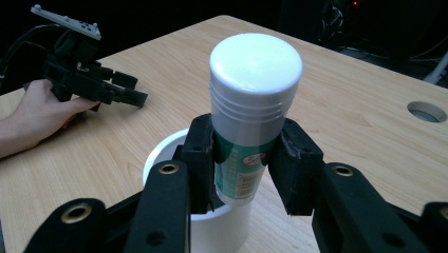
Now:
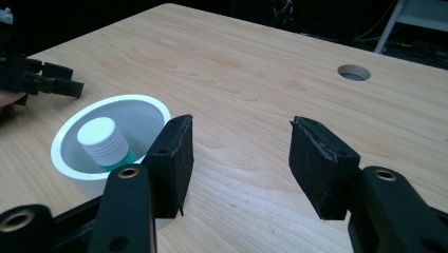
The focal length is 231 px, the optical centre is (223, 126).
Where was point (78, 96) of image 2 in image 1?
[141, 106]
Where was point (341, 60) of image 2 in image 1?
[411, 95]
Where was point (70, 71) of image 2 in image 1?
[135, 80]
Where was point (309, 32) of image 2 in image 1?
[357, 47]
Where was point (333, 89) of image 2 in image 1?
[402, 128]
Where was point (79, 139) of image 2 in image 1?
hidden
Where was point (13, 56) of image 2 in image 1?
[91, 64]
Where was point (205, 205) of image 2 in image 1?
[266, 241]
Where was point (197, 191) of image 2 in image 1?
[257, 224]
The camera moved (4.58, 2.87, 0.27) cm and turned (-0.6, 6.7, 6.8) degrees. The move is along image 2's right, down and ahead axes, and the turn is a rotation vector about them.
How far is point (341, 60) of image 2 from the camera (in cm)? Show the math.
Match in image 1: (411, 95)
Lens distortion: small
Without the rotation = (411, 95) rotated by (0.6, -6.7, -6.8) degrees = (366, 76)
Parallax in x = 366 - 341 = 25 px
Pixels from centre = 366 - 223 = 143 px
Depth = (focal length * move right - pixels from centre * move ahead) / parallax = (231 * 4.58 - 143 * 0.27) / 25 = (1057.98 - 38.61) / 25 = 1019.37 / 25 = 40.8 cm
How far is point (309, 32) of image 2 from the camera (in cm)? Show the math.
Match in image 1: (357, 47)
Lens distortion: small
Without the rotation = (357, 47) rotated by (0.6, -6.7, -6.8) degrees = (314, 36)
Parallax in x = 314 - 309 = 5 px, too small to triangulate
Depth ~ 190.9 cm
